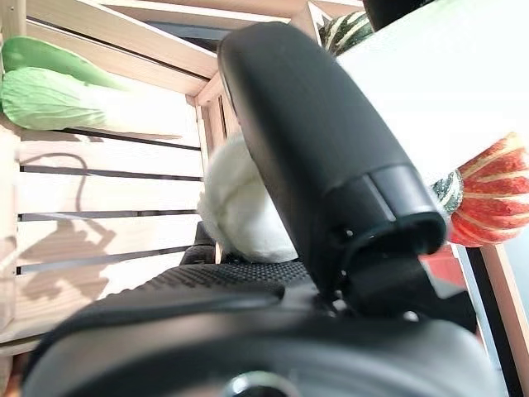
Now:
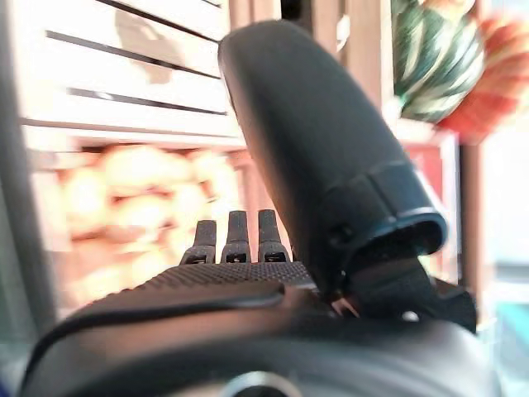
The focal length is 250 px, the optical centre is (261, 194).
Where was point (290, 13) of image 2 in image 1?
hidden
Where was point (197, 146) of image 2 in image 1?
hidden
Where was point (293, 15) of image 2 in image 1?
hidden
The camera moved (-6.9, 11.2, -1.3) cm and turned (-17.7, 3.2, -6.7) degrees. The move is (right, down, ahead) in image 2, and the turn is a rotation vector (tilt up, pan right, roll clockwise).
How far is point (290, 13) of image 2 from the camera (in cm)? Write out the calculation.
Same point in image 1: hidden, so can't triangulate
Estimated depth ≈ 40.4 cm
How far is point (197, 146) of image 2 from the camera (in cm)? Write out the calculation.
Same point in image 1: hidden, so can't triangulate
Estimated depth ≈ 37.9 cm
